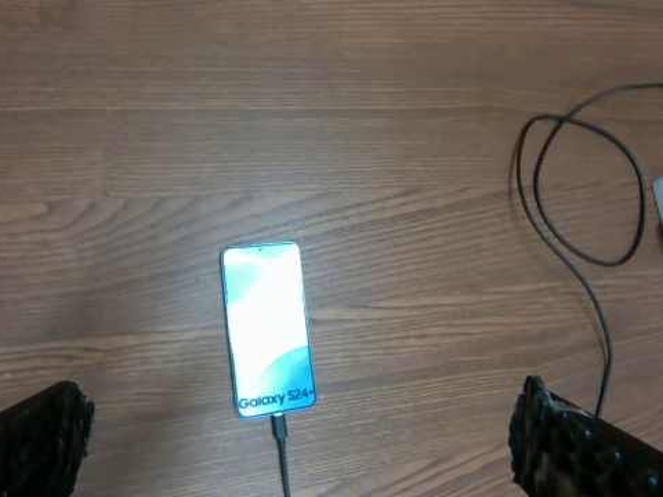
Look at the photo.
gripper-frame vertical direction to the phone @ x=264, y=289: down
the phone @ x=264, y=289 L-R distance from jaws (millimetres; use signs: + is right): -40
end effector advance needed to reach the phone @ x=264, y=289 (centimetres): 30
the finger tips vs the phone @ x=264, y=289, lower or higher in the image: lower
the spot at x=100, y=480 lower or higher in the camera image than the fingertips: lower
